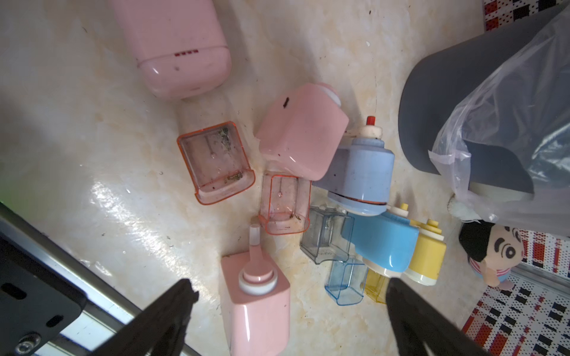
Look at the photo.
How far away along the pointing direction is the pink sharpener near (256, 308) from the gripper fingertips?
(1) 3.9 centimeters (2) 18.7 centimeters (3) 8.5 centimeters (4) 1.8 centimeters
1
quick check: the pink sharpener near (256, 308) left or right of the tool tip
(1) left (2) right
1
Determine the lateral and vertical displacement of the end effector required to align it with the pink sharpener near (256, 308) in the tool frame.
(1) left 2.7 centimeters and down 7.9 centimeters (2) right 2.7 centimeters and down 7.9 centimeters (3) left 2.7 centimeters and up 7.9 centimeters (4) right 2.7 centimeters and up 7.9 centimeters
1
